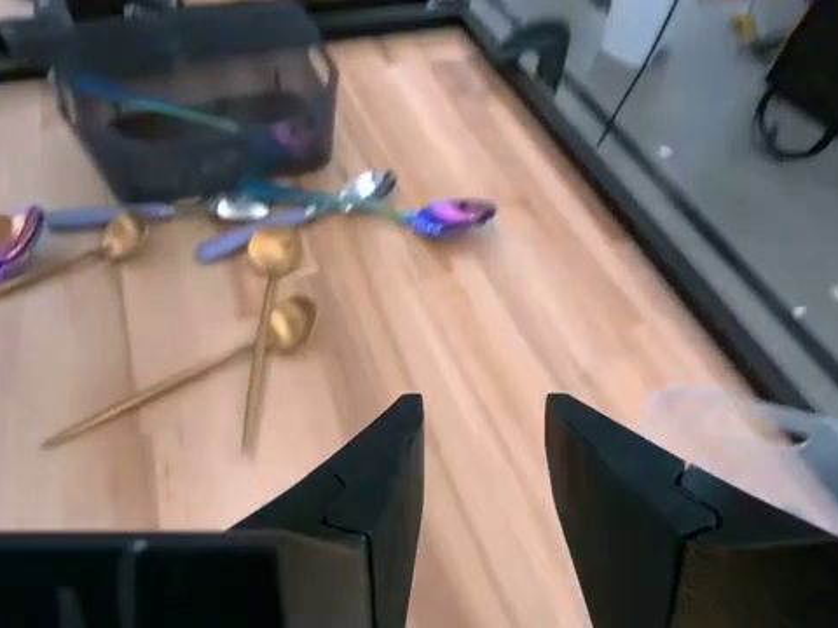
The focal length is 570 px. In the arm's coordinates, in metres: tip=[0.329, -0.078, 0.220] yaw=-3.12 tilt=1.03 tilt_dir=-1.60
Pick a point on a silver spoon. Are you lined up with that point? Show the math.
Silver spoon: at (370, 185)
Where the gripper would land if it went straight down: below the picture
Error right in the picture ~ -0.052 m
Error up in the picture ~ 0.323 m
Picture right, in the arm's axes = (cos(yaw), sin(yaw)) = (cos(-3.12), sin(-3.12)) = (-1.000, -0.022)
Picture up, in the arm's axes = (-sin(yaw), cos(yaw)) = (0.022, -1.000)
Move = error right * picture right + error up * picture up = -0.052 * (-1.000, -0.022) + 0.323 * (0.022, -1.000) = (0.059, -0.322) m
Target = tip + move = (0.329, -0.078) + (0.059, -0.322) = (0.388, -0.400) m
Distance to move = sqrt(0.059**2 + (-0.322)**2) = 0.327 m
Lined up (within 0.02 m)? 0.327 >= 0.02, so no
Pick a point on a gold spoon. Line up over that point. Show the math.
Gold spoon: at (294, 313)
Where the gripper would land if it went straight down: below the picture
Error right in the picture ~ -0.094 m
Error up in the picture ~ 0.190 m
Picture right, in the arm's axes = (cos(yaw), sin(yaw)) = (cos(-3.12), sin(-3.12)) = (-1.000, -0.022)
Picture up, in the arm's axes = (-sin(yaw), cos(yaw)) = (0.022, -1.000)
Move = error right * picture right + error up * picture up = -0.094 * (-1.000, -0.022) + 0.190 * (0.022, -1.000) = (0.098, -0.188) m
Target = tip + move = (0.329, -0.078) + (0.098, -0.188) = (0.427, -0.266) m
Distance to move = sqrt(0.098**2 + (-0.188)**2) = 0.212 m
Lined up before the move (within 0.02 m)? 0.212 >= 0.02, so no
